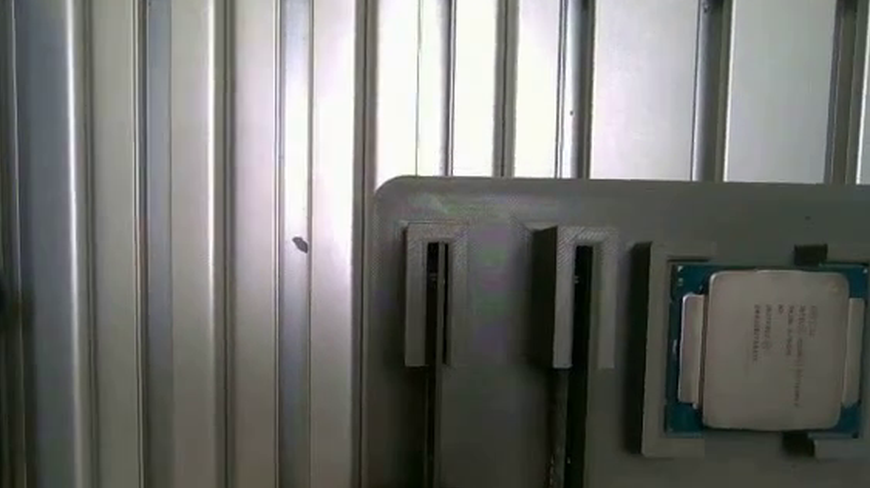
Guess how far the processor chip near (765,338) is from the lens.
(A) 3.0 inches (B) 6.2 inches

(B) 6.2 inches

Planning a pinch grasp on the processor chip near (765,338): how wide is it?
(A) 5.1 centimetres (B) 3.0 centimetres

(A) 5.1 centimetres

